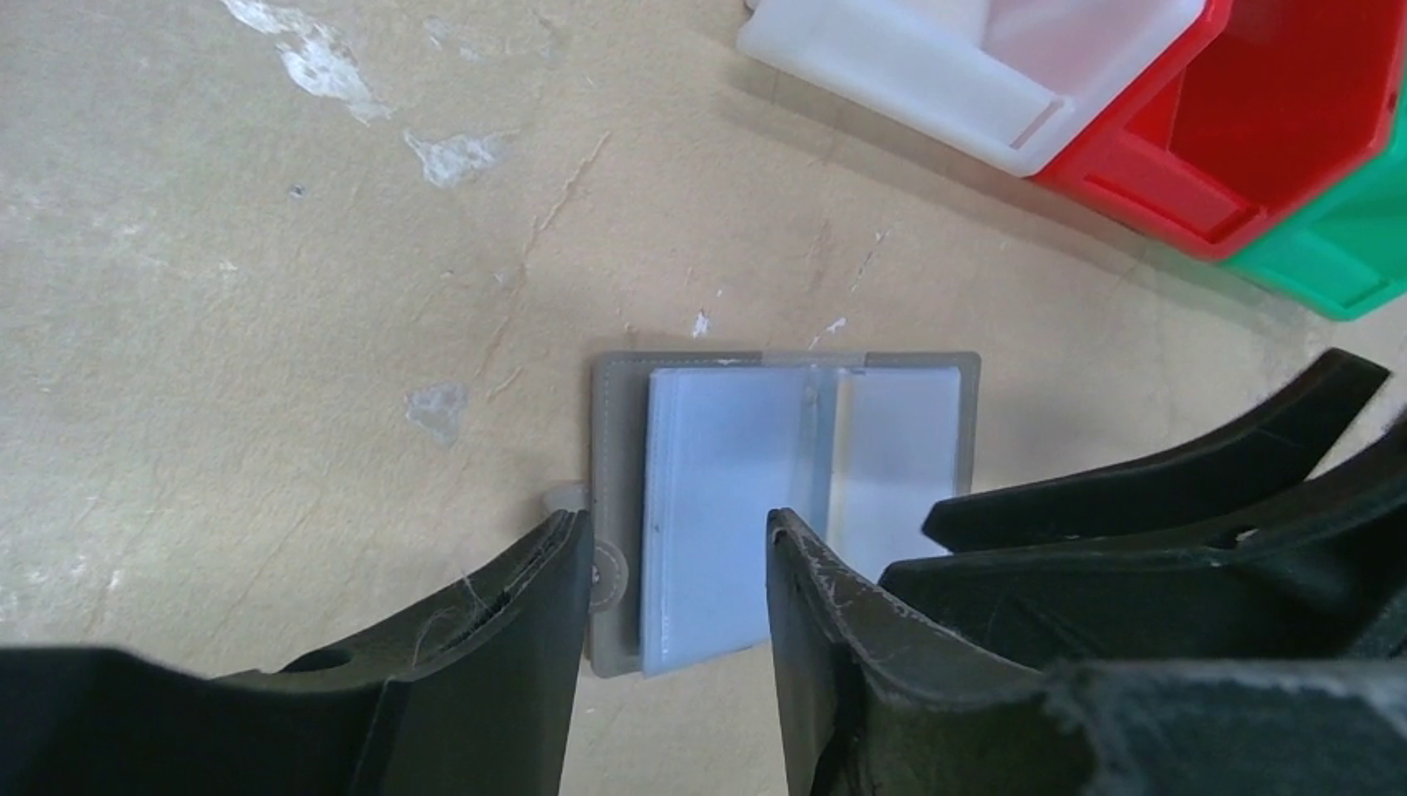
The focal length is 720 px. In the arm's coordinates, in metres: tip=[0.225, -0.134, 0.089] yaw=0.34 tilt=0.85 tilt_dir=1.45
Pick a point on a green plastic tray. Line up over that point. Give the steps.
Green plastic tray: pixel (1331, 257)
Where the gripper would land: (570, 464)
Offset right in the image ≈ 0.335 m
Offset up in the image ≈ 0.078 m
Image right, in the arm's axes = (cos(yaw), sin(yaw)) = (cos(0.34), sin(0.34)) = (0.943, 0.333)
Image up, in the arm's axes = (-sin(yaw), cos(yaw)) = (-0.333, 0.943)
Move = offset right * image right + offset up * image up = 0.335 * (0.943, 0.333) + 0.078 * (-0.333, 0.943) = (0.290, 0.185) m
Target = tip + move = (0.225, -0.134) + (0.290, 0.185) = (0.515, 0.051) m
Distance to move = sqrt(0.290^2 + 0.185^2) = 0.344 m
Already lined up (within 0.02 m)? 0.344 >= 0.02, so no
